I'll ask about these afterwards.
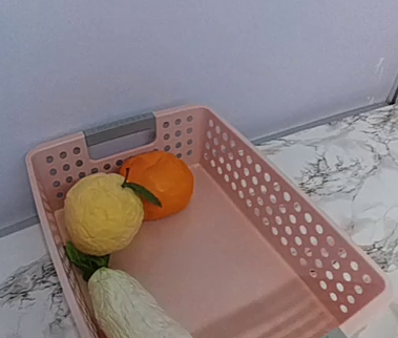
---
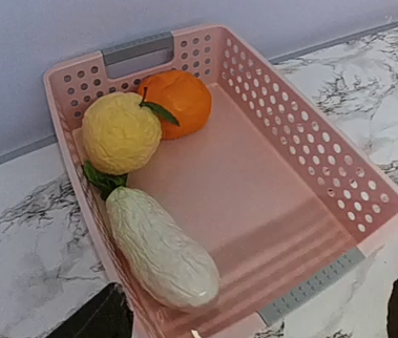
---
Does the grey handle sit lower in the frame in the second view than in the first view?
No

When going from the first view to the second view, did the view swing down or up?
Down

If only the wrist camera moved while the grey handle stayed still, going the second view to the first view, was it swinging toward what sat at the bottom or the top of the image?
The top

